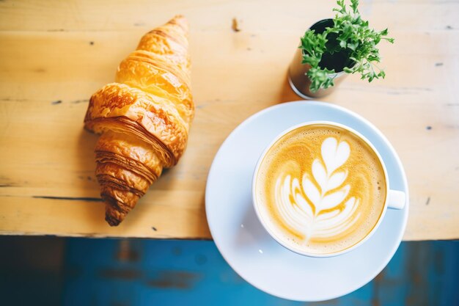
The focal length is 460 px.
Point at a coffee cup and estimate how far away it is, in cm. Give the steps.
Location: (322, 188)
Opposite edges: (252, 180), (405, 200)
Size in the image = √((405 - 252)² + (200 - 180)²) = 154 px
Physical size ≈ 11.2 cm
Depth = focal length × physical size / size in the image = 460 × 11.2 / 154 = 33.5 cm
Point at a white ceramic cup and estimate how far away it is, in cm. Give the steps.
Location: (389, 202)
Opposite edges: (253, 200), (402, 191)
Size in the image = √((402 - 253)² + (200 - 191)²) = 149 px
Physical size ≈ 10.8 cm
Depth = focal length × physical size / size in the image = 460 × 10.8 / 149 = 33.3 cm
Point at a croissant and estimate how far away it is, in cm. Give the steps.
Location: (141, 118)
Opposite edges: (109, 224), (177, 15)
Size in the image = √((177 - 109)² + (224 - 15)²) = 220 px
Physical size ≈ 16.8 cm
Depth = focal length × physical size / size in the image = 460 × 16.8 / 220 = 35.1 cm
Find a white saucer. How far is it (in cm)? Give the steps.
Location: (255, 238)
Opposite edges: (230, 135), (355, 289)
Size in the image = √((355 - 230)² + (289 - 135)²) = 198 px
Physical size ≈ 15.6 cm
Depth = focal length × physical size / size in the image = 460 × 15.6 / 198 = 36.2 cm
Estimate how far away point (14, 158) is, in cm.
39.6
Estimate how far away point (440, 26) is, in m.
0.406
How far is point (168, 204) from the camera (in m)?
0.386
